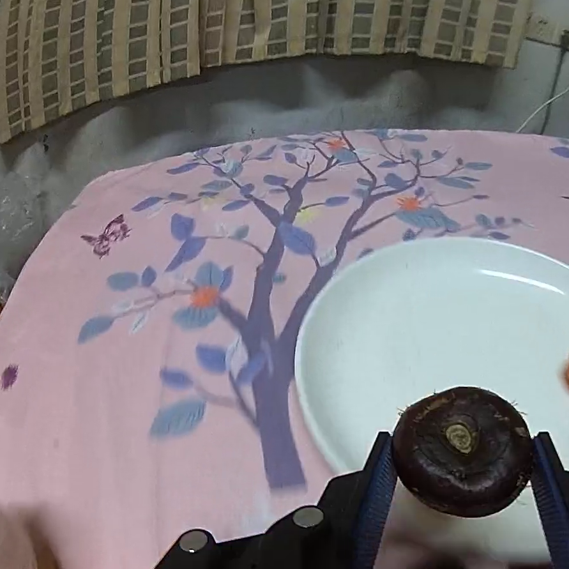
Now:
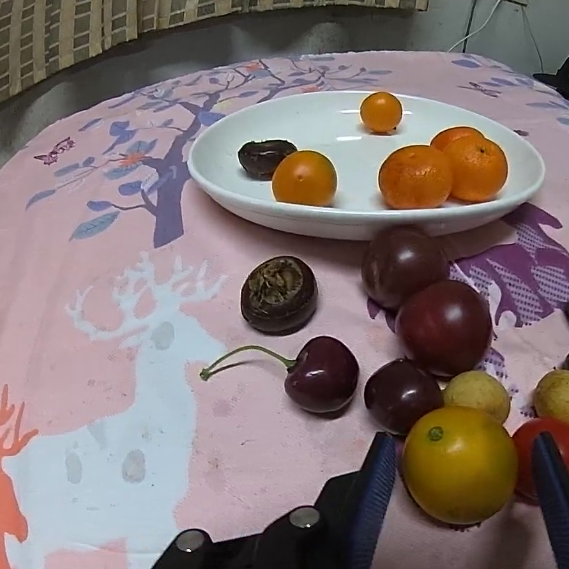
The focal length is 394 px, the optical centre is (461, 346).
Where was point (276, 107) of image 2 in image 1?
[383, 264]
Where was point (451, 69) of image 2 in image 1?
[550, 162]
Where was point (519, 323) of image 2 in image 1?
out of view
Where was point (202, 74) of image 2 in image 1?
[276, 144]
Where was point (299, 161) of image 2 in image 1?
hidden
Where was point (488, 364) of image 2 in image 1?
out of view
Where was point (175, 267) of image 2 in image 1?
hidden
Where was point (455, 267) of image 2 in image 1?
out of view
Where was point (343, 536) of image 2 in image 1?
on the gripper
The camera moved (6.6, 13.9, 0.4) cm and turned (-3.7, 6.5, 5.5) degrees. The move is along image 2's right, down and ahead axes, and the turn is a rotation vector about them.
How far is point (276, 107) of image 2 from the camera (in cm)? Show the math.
Match in image 1: (383, 264)
Lens distortion: too large to triangulate
Depth ≈ 27.5 cm
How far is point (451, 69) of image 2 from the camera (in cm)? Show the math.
Match in image 1: (550, 162)
Lens distortion: too large to triangulate
Depth ≈ 55.4 cm
